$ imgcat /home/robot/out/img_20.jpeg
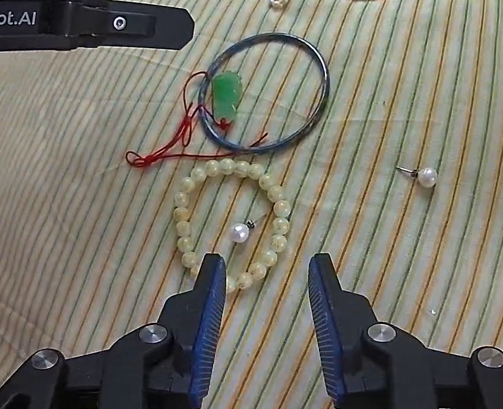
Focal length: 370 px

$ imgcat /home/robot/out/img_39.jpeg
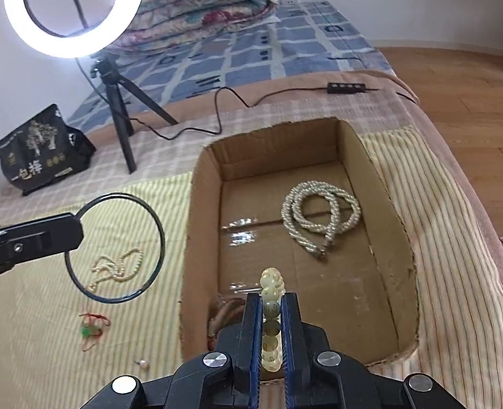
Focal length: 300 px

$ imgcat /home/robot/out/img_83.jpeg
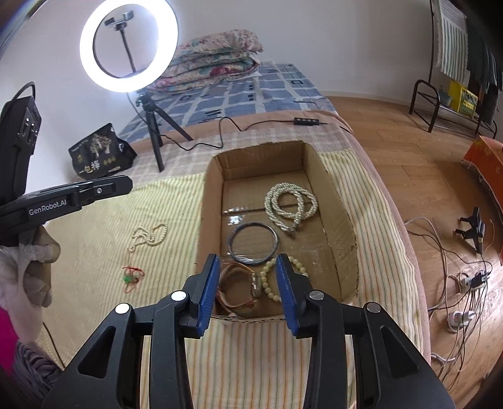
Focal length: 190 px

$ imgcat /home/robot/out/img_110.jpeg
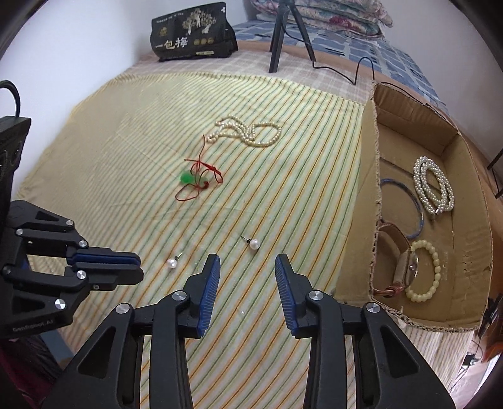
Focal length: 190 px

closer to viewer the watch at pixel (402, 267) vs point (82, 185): The watch at pixel (402, 267)
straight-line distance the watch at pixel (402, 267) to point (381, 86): 8.6 in
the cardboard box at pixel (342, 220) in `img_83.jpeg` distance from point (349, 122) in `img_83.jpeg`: 45.4 in
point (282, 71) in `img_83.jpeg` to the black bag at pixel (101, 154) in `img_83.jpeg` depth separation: 20.9 in
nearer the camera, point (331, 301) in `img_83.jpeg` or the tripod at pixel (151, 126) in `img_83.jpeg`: Point (331, 301) in `img_83.jpeg`
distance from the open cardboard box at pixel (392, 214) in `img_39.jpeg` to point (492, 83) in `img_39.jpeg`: 57.5 in
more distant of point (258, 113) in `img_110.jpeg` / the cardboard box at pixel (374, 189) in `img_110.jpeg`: Point (258, 113) in `img_110.jpeg`
